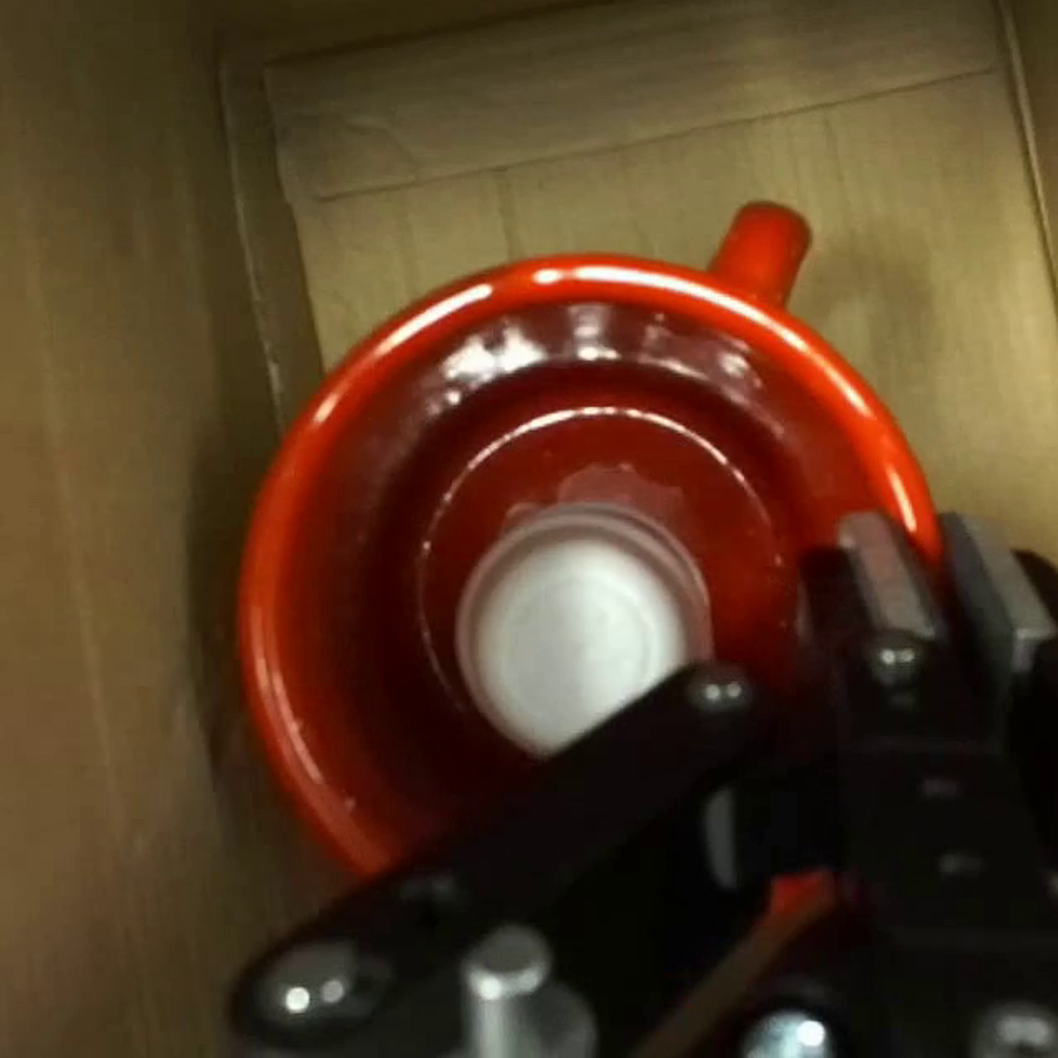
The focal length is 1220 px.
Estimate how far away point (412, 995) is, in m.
0.084
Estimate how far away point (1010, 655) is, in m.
0.137
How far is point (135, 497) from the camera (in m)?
0.166
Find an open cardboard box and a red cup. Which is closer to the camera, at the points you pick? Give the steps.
Open cardboard box: at (12, 444), depth ≈ 13.9 cm
Red cup: at (623, 434), depth ≈ 18.2 cm
Comparison: 13.9 < 18.2
Closer: open cardboard box
